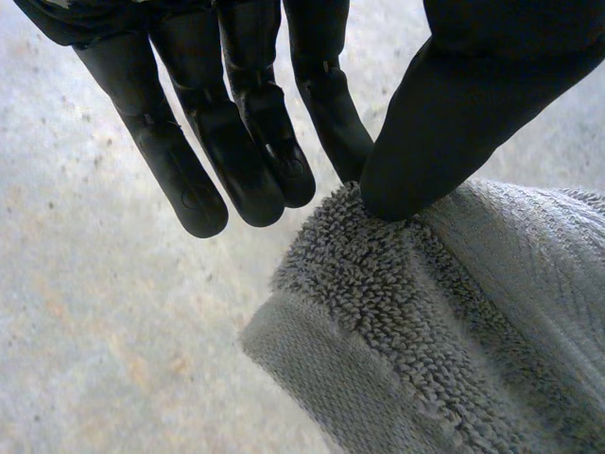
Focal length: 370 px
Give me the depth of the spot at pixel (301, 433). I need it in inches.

22.7

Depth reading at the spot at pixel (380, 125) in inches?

29.5

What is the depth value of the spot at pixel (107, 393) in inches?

21.7

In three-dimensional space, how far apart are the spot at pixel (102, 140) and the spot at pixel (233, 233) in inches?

11.4

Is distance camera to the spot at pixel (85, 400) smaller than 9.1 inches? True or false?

False.

